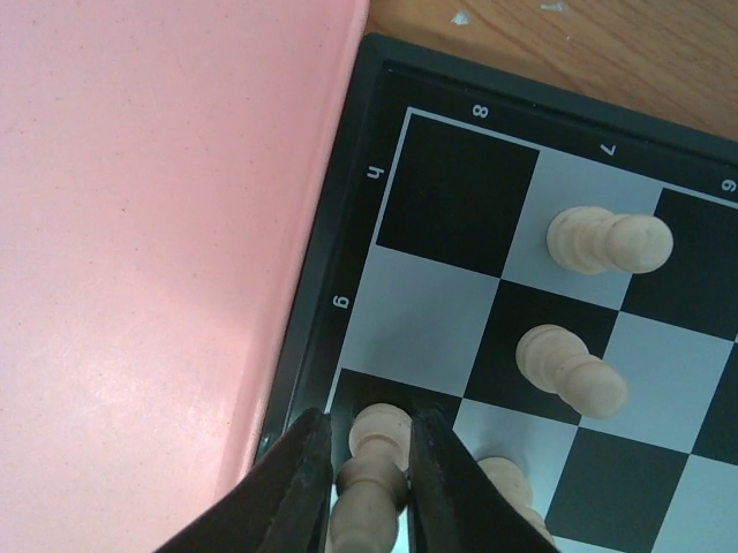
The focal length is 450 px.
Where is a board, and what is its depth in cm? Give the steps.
Position in the image: (459, 156)
Endpoints: (504, 456), (601, 102)
Size in pixels = √((601 - 504)² + (456 - 102)²) = 367 px
Physical size ≈ 9.0 cm
Depth = focal length × physical size / size in pixels = 450 × 9.0 / 367 = 11.0 cm
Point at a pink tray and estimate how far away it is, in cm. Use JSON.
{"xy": [167, 127], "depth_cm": 11.6}
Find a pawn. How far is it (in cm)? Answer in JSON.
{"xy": [593, 241], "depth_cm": 9.3}
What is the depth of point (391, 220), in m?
0.11
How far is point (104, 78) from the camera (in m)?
0.11
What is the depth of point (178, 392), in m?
0.13
